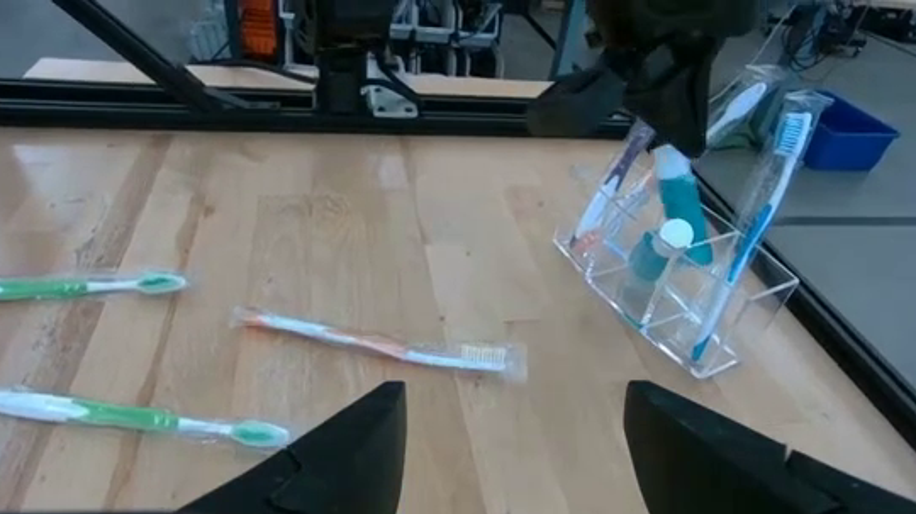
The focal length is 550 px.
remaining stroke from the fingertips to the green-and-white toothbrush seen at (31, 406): 0.173 metres
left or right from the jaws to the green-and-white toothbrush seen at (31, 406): left
